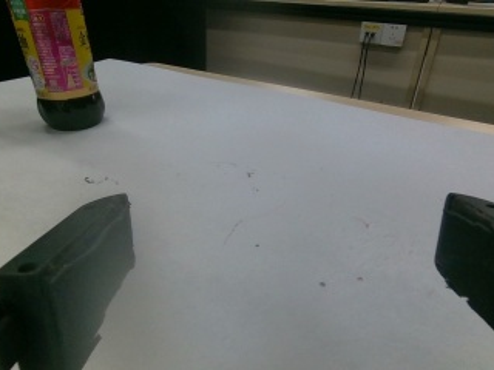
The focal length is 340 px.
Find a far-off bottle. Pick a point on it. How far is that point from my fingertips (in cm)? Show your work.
Where the fingertips would meet: pixel (280, 204), depth ≈ 11.2 cm
Far-off bottle: pixel (59, 57), depth ≈ 32.2 cm
Ahead = object depth - fingertip depth = 32.2 - 11.2 = 21.0 cm
Right of the fingertips ≈ -19.7 cm
Down from the fingertips ≈ -12.9 cm
Total distance = sqrt(ahead^2 + right^2 + down^2) = sqrt(21.0^2 + (-19.7)^2 + (-12.9)^2) = 31.6 cm
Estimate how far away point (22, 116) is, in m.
0.390
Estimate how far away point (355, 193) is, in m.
0.260
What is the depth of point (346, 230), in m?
0.221
